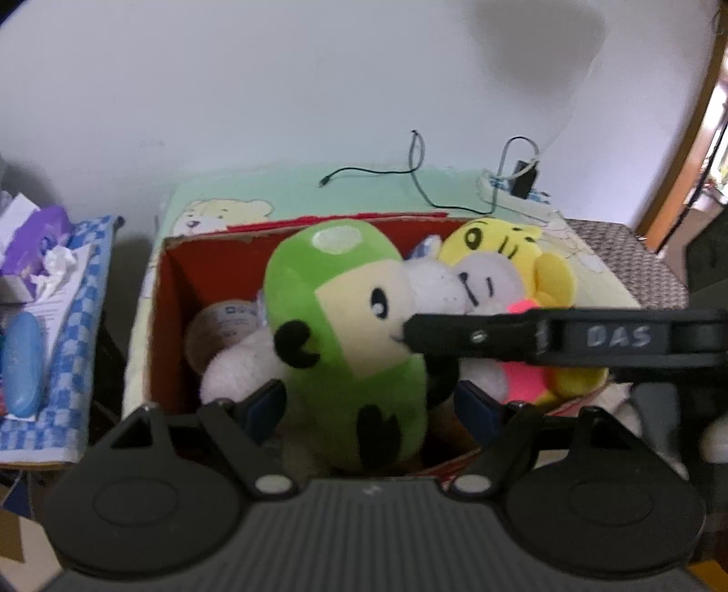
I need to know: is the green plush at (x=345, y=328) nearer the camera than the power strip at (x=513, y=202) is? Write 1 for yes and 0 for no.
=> 1
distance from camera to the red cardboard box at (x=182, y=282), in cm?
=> 23.7
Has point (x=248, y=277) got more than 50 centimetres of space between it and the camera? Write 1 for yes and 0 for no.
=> 0
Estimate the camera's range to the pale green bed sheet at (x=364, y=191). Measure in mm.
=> 561
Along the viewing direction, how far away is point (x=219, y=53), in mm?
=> 382
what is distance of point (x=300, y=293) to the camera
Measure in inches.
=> 5.6
